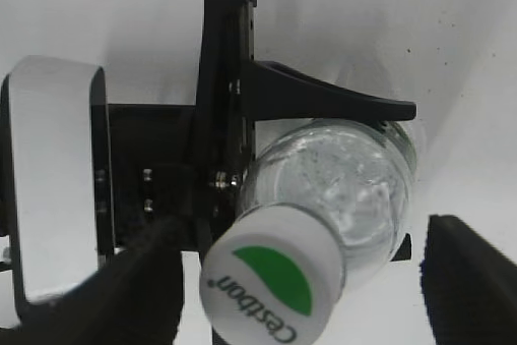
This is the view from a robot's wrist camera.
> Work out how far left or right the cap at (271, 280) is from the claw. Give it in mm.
7 mm to the left or so.
